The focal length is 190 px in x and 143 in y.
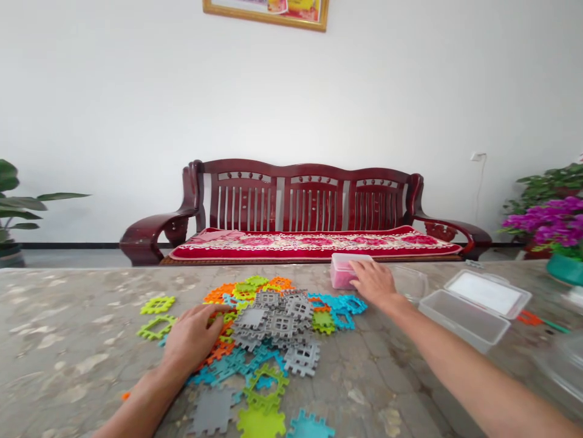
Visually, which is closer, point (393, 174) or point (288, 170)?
point (288, 170)

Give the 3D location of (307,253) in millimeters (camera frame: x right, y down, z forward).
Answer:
(82, 228, 960)

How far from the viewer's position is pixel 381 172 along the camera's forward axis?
1.444 meters

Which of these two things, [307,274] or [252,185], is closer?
[307,274]

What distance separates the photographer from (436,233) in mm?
1270

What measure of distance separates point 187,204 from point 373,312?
50.90 inches

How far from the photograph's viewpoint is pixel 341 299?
46.3cm

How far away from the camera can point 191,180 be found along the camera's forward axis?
1.274 meters

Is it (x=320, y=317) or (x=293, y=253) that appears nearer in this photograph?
(x=320, y=317)

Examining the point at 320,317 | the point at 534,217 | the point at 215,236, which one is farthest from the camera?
the point at 215,236

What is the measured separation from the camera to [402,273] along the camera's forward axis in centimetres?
52.8

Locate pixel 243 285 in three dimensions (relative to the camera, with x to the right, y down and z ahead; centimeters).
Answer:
(-12.3, 23.0, 51.3)

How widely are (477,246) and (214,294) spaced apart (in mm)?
1332

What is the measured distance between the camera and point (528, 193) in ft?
5.098

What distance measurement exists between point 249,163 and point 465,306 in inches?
54.57

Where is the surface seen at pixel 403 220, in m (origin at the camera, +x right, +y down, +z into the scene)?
(0.913, 0.012, 1.491)

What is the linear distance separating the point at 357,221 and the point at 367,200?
0.738ft

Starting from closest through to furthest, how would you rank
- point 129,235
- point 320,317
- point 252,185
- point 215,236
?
point 320,317
point 129,235
point 215,236
point 252,185

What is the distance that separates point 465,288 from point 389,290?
0.637ft

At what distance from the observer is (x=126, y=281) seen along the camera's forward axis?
1.829 ft

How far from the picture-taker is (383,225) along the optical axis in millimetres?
1490

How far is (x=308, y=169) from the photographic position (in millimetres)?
1349

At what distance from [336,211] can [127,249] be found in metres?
1.210
